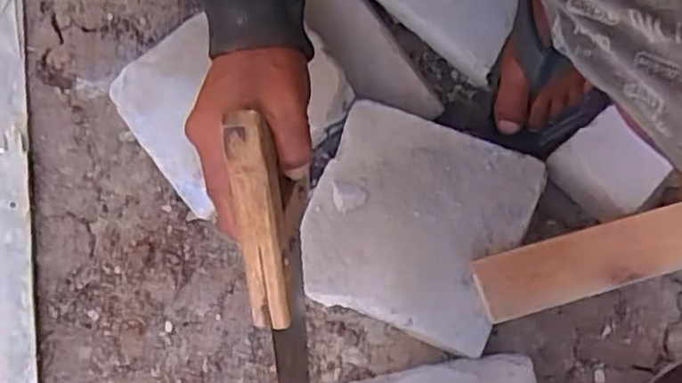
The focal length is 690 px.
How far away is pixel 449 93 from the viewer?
2.486 feet

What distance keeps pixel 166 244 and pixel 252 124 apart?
366 mm

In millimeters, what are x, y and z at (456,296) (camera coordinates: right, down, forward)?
(105, 95, 627)

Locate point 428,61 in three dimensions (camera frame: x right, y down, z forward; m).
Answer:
(0.097, -0.145, 0.767)

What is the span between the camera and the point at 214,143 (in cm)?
42.6

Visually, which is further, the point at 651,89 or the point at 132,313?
the point at 132,313

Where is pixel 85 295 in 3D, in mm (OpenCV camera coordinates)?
(-268, 109, 726)

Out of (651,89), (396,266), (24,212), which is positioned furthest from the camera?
(24,212)

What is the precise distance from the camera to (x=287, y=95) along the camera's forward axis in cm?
42.7

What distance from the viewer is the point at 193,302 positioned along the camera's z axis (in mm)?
729

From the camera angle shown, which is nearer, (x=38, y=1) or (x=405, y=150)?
(x=405, y=150)

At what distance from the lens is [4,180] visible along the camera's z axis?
70.5 centimetres

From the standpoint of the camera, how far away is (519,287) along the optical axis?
0.583m

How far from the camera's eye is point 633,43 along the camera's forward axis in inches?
13.19

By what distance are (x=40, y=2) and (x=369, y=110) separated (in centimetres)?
38.9

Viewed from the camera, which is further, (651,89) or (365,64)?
(365,64)

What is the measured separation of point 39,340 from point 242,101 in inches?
16.84

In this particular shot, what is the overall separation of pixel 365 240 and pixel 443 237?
7.2cm

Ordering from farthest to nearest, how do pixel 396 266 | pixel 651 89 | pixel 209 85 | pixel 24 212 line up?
pixel 24 212 → pixel 396 266 → pixel 209 85 → pixel 651 89

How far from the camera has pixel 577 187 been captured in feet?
2.199

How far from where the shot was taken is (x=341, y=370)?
2.316 feet

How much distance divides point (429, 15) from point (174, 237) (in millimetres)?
351

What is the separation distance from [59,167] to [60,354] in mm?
195
